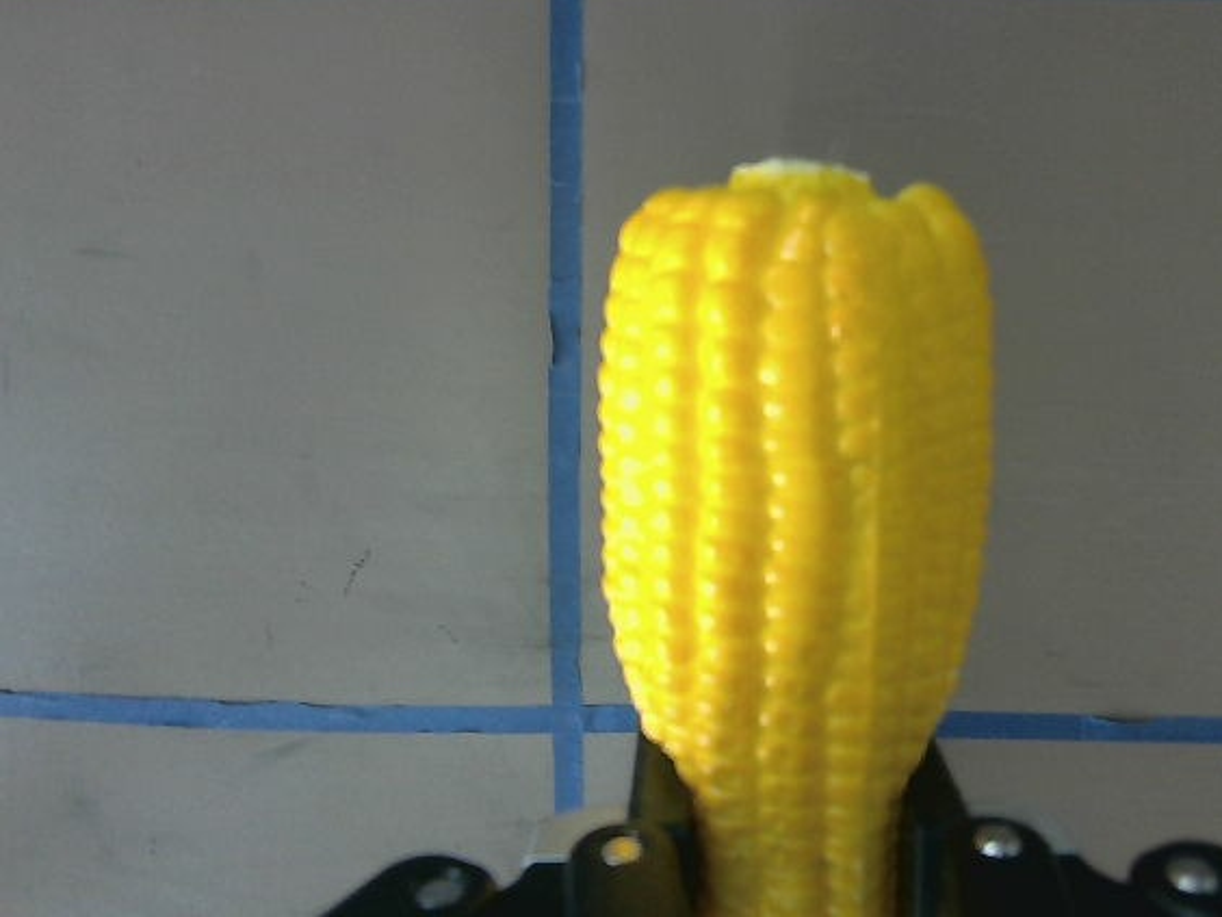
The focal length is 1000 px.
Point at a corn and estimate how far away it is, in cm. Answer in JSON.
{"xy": [796, 373], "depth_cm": 11.4}
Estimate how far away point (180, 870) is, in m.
0.352
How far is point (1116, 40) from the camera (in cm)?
29.7
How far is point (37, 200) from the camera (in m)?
0.310
